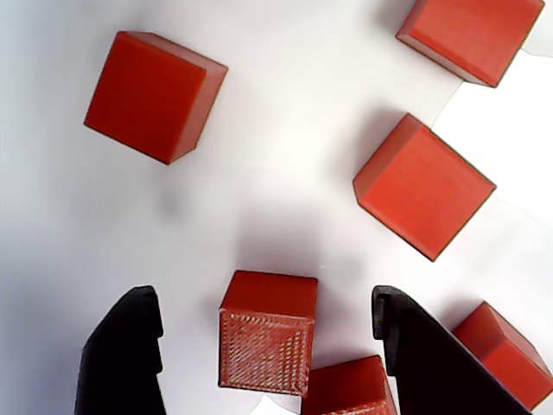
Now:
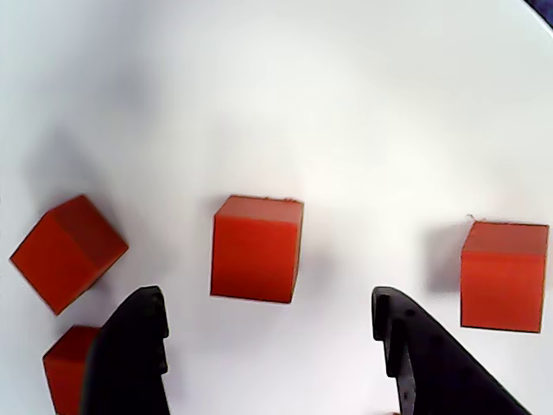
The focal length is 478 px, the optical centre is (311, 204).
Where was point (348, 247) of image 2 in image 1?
[535, 100]
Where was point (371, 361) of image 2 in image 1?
[503, 239]
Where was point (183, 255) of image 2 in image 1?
[365, 21]
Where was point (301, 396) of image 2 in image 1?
[411, 256]
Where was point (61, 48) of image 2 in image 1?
out of view
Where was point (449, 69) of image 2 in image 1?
out of view
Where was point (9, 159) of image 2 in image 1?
out of view
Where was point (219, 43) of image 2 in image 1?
out of view
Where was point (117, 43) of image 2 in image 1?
out of view
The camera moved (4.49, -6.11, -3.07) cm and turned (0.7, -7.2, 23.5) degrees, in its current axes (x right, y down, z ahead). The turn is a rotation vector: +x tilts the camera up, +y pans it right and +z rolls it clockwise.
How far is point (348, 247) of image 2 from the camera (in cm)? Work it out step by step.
In image 1: (535, 100)
Lens distortion: too large to triangulate
Depth ≈ 13.1 cm
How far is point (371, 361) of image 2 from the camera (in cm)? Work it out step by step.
In image 1: (503, 239)
Lens distortion: too large to triangulate
Depth ≈ 13.8 cm
